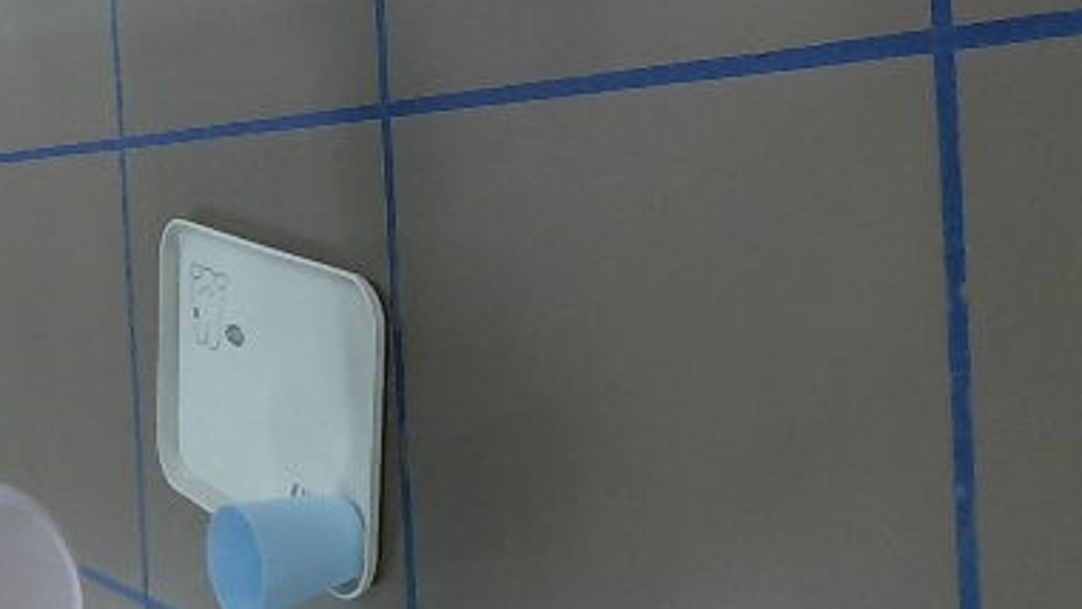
How far should the jaws open to grab the blue cup @ (x=283, y=553)? No need to be exact. Answer: 0.07 m
Okay, and how long is the blue cup @ (x=283, y=553)? No need to be exact. Answer: 0.10 m
From the camera, how far is the blue cup @ (x=283, y=553)? No need to be exact. Answer: 0.83 m
